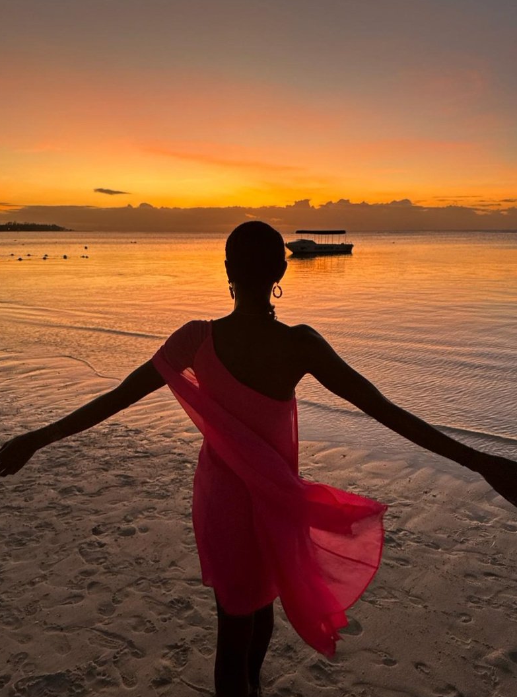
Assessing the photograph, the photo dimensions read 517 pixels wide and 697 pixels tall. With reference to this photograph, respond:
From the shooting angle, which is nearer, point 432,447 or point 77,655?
point 432,447

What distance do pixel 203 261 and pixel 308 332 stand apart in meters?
57.1

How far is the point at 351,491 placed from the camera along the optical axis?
589cm

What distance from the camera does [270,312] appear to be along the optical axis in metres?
2.18

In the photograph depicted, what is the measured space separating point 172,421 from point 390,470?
352cm

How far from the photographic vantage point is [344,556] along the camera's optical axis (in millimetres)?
2437

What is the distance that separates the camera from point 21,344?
1361cm

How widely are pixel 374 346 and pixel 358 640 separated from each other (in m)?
11.2

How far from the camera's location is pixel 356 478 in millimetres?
6103

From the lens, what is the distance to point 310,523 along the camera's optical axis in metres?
2.29

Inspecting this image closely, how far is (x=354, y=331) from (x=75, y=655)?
46.9 ft

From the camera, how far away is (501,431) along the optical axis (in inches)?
309

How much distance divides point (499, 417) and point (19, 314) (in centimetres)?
1743

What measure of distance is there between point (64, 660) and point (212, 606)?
111 centimetres

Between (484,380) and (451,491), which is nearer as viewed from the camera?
(451,491)

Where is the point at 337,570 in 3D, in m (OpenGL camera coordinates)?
(0.38, -1.08, -2.41)

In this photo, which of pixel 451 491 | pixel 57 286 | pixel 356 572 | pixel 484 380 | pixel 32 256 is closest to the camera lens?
pixel 356 572

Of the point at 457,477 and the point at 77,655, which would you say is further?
the point at 457,477

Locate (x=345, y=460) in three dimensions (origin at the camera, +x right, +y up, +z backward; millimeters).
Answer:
(1164, -1501, -6629)

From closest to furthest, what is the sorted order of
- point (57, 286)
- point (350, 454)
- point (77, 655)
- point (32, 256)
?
point (77, 655) < point (350, 454) < point (57, 286) < point (32, 256)

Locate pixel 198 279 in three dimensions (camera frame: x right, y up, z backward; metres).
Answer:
(-4.40, 5.07, -36.63)

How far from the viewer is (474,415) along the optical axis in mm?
8465

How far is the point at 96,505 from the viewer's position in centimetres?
530
